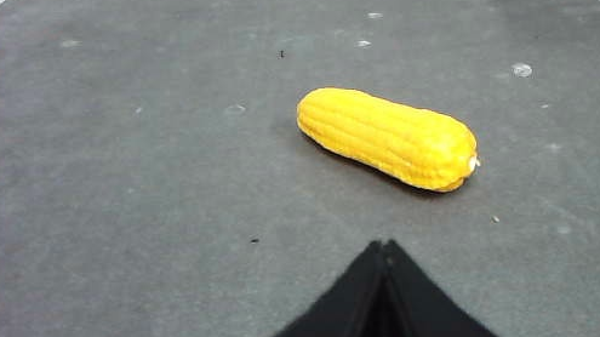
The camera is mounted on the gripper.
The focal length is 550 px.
Let me know the depth of the yellow corn cob.
[1] 78.3cm [2] 125.9cm [3] 48.7cm [4] 30.3cm
[4]
Is the gripper lined up with the yellow corn cob to within 2cm?
[1] No [2] Yes
[1]
